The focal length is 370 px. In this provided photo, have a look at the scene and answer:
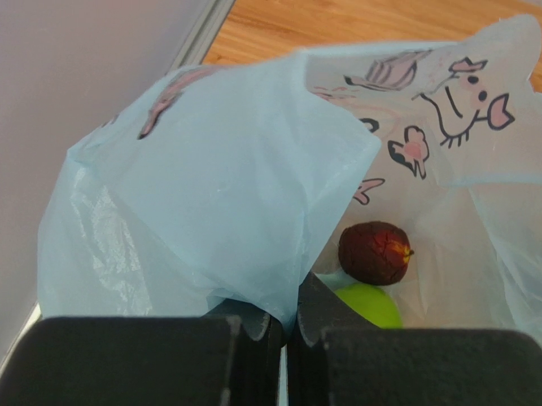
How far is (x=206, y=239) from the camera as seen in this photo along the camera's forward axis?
9.1 centimetres

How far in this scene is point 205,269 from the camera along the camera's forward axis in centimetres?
9.1

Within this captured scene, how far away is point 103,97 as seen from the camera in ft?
1.320

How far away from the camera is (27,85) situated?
313mm

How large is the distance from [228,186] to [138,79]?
41.3 centimetres

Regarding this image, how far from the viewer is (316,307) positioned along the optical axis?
8.6cm

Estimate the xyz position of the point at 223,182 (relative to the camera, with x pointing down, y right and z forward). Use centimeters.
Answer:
(-0.5, -1.2, 9.2)

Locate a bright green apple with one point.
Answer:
(370, 304)

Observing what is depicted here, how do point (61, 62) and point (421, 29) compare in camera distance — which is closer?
point (61, 62)

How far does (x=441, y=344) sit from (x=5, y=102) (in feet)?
1.192

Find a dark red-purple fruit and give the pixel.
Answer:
(375, 252)

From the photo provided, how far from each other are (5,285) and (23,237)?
0.050 m

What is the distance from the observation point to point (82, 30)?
0.344 m

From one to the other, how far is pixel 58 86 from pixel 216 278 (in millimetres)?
335

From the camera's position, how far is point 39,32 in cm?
30.6

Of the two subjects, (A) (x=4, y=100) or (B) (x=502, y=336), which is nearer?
(B) (x=502, y=336)

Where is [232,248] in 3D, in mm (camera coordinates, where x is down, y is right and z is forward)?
(11, -9, 90)

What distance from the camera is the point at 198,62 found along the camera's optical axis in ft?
1.597

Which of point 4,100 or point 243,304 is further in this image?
point 4,100
